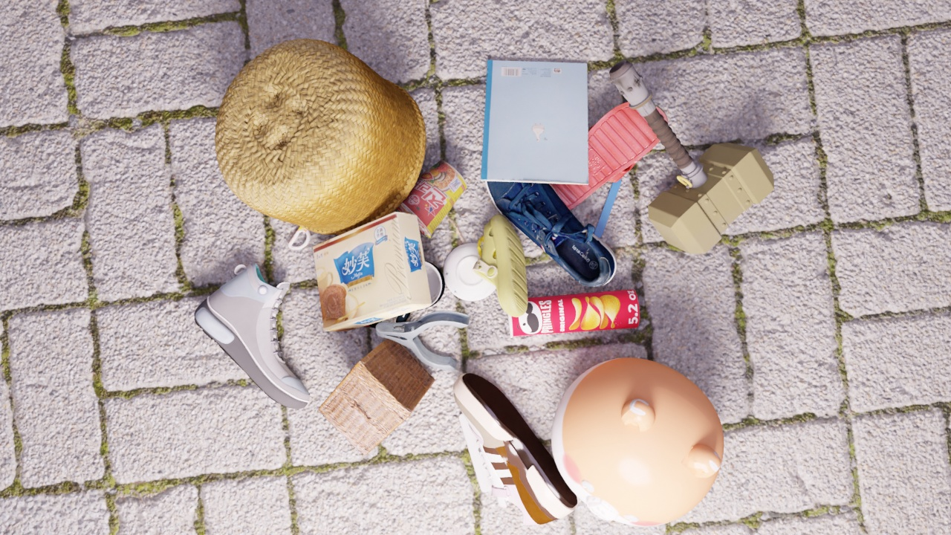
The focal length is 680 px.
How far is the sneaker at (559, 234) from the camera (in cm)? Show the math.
Opposite edges: (497, 182), (607, 283)
Actual size across the line of sight ≈ 25.2 cm
Size in pixels = √((607 − 497)² + (283 − 182)²) = 149 px
Distance = focal length × actual size ÷ size in pixels = 680 × 25.2 ÷ 149 = 115.0 cm
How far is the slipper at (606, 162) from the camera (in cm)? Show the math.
Opposite edges: (559, 197), (644, 117)
Actual size across the line of sight ≈ 20.4 cm
Size in pixels = √((644 − 559)² + (197 − 117)²) = 117 px
Distance = focal length × actual size ÷ size in pixels = 680 × 20.4 ÷ 117 = 118.6 cm
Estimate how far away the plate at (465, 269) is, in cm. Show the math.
Opposite edges: (458, 245), (481, 300)
Actual size across the line of sight ≈ 10.5 cm
Size in pixels = √((481 − 458)² + (300 − 245)²) = 60 px
Distance = focal length × actual size ÷ size in pixels = 680 × 10.5 ÷ 60 = 119.0 cm
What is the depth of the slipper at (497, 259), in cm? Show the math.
Opposite edges: (500, 214), (509, 315)
Actual size across the line of sight ≈ 17.4 cm
Size in pixels = √((509 − 500)² + (315 − 214)²) = 101 px
Distance = focal length × actual size ÷ size in pixels = 680 × 17.4 ÷ 101 = 117.1 cm
